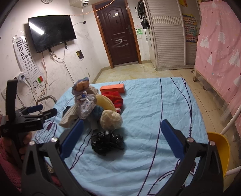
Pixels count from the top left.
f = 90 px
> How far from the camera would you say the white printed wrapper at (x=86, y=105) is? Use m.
about 0.202 meters
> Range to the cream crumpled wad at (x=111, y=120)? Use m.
about 0.193 meters
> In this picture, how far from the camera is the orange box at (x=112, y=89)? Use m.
about 0.325 meters
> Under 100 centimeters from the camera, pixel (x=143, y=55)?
no
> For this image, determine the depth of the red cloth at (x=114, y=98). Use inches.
about 10.9 inches
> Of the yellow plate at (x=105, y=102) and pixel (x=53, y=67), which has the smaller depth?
the yellow plate at (x=105, y=102)
